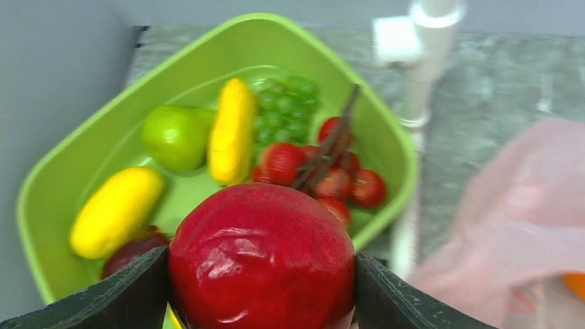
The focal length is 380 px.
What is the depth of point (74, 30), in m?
0.459
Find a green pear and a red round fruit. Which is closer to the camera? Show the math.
Green pear: at (176, 128), depth: about 40.1 cm
Red round fruit: at (262, 256), depth: about 11.6 cm
Comparison: 11.6 < 40.1
Closer to the camera: red round fruit
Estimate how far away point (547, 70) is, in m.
0.413
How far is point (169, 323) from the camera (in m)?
0.403
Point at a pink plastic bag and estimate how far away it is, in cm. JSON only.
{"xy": [556, 217], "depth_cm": 27.4}
